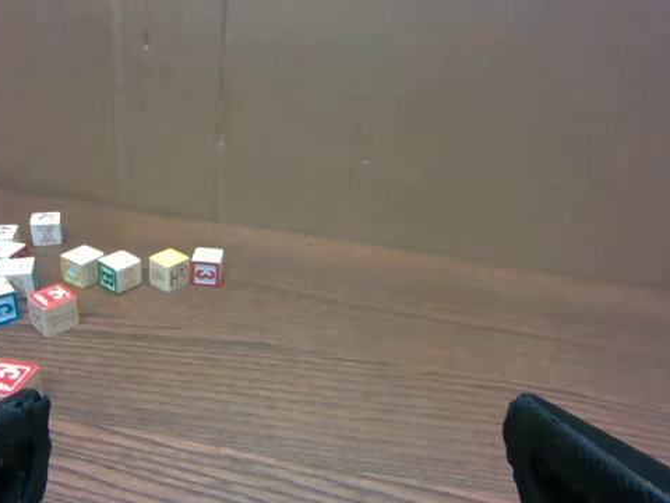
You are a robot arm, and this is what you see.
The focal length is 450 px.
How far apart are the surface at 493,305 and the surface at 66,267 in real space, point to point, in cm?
46.1 cm

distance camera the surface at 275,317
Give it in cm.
44.0 cm

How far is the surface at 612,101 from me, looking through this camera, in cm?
54.2 cm

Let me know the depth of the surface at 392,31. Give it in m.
0.518 m

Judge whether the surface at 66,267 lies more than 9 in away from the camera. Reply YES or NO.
YES

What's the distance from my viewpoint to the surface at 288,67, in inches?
21.2 in

